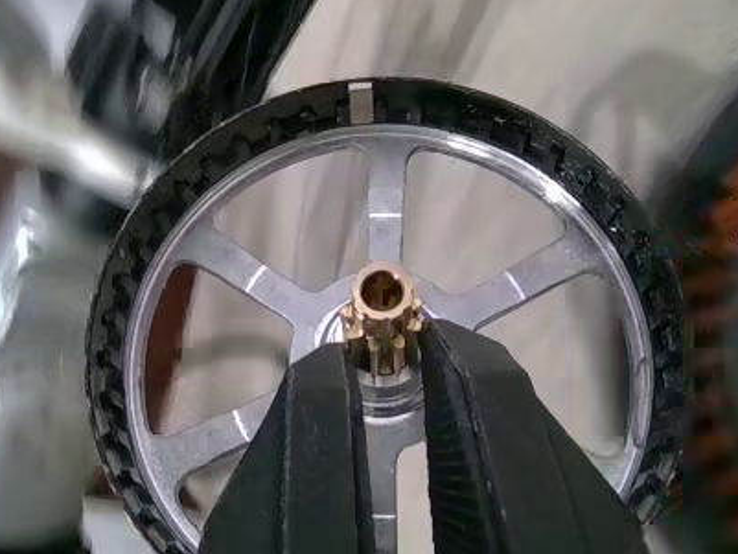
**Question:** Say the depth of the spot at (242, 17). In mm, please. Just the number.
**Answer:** 177

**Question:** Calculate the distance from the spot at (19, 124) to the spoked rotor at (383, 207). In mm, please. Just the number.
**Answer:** 115

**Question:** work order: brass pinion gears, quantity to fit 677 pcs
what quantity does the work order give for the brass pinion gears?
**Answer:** the work order gives 677 pcs.

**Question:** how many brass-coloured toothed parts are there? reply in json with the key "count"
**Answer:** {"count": 1}

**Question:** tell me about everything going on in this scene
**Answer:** two dark gripper fingers are holding a small brass-coloured gear over the middle of a silver spoked wheel with a black toothed rim. the wheel is over a pale surface, and its spokes have short white marks on them. around the edges there are blurry dark, whitish and orange things that are hard to make out.

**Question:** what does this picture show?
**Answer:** a black gripper holding a small brass-coloured gear at the centre of a metal spoked wheel with a black outer rim.

